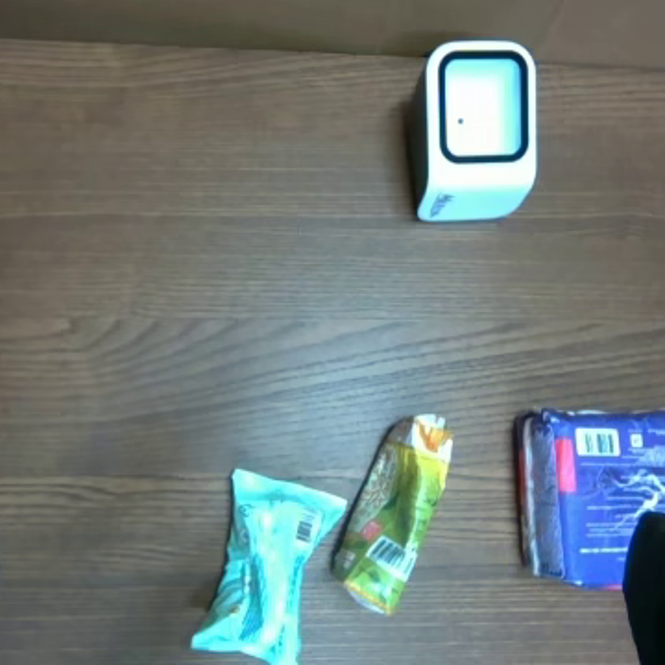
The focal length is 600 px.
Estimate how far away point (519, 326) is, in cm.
51.1
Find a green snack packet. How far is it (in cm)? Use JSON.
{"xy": [377, 553], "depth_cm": 40.5}
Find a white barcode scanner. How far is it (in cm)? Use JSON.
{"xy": [471, 113], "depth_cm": 46.6}
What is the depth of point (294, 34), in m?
0.530
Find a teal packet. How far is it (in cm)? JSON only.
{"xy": [287, 514], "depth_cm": 43.1}
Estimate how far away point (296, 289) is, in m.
0.500
